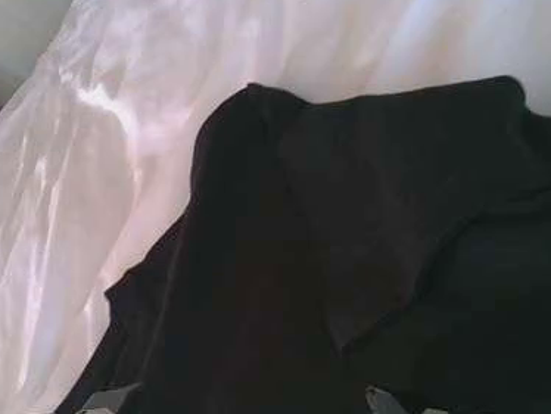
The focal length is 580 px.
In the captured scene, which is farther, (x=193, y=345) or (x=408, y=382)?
(x=193, y=345)

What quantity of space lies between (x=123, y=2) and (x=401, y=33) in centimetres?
62.1

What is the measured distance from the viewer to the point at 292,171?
0.32 m

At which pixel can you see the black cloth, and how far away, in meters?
[426,248], 0.224 meters

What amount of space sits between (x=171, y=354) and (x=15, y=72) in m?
3.26

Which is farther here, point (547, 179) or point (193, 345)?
point (193, 345)

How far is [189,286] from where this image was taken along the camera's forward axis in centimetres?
33.2

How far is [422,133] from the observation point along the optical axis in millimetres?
253

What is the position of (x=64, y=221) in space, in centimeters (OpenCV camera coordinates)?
(-21.7, 1.5, 57.9)

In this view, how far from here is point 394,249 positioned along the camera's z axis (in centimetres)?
24.2

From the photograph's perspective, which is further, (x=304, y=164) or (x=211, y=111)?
(x=211, y=111)

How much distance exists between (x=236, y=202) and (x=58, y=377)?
21.6 centimetres

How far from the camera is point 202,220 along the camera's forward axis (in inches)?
13.66

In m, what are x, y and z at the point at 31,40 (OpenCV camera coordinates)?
(-1.337, -0.911, 3.159)

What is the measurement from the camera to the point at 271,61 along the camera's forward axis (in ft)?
1.29

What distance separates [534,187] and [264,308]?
0.456 feet

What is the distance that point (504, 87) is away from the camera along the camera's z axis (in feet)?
0.75

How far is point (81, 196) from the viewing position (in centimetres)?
58.4
